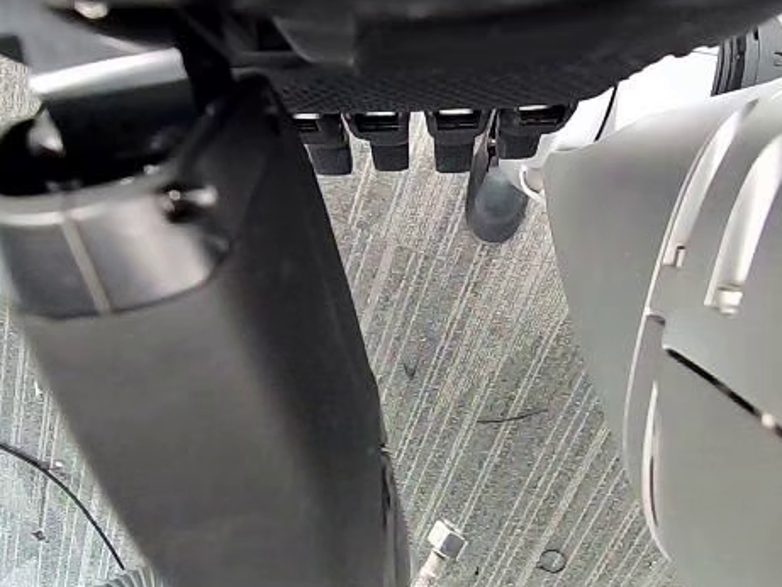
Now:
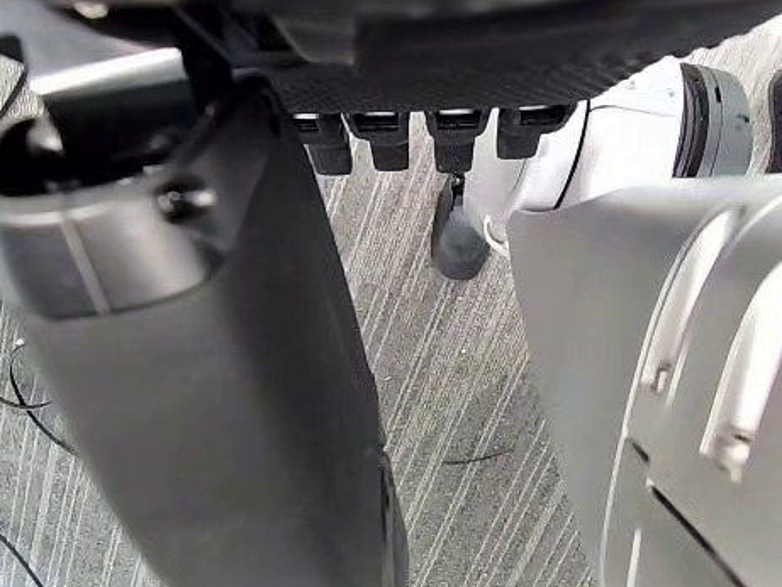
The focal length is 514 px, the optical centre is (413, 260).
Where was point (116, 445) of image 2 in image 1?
on the gripper
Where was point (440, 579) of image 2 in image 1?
[474, 533]
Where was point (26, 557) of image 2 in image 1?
[87, 506]
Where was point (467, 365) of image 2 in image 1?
[501, 327]
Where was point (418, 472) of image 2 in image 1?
[453, 430]
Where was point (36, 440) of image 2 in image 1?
hidden
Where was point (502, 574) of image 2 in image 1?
[536, 530]
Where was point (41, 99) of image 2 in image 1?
on the gripper
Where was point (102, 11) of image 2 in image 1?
on the gripper
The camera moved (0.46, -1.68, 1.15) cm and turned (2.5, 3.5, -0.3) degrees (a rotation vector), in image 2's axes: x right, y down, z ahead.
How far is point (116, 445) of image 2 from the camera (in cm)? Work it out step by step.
In image 1: it moves with the camera, so can't triangulate
Depth by eye ≈ 5.0 cm
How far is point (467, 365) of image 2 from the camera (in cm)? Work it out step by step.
In image 1: (501, 327)
Lens distortion: small
Corrected for the turn = (501, 327) rotated by (-2.5, -3.5, 0.3) degrees = (469, 350)
Parallax in y = 350 − 365 = -15 px
Pixels from centre = 350 − 260 = 90 px
Depth = (focal length × move down − pixels from centre × move ahead) ÷ parallax = (514 × (-1.68) − 90 × 1.15) ÷ (-15) = (-863.52 − 103.5) ÷ (-15) = -967.02 ÷ (-15) = 64.5 cm
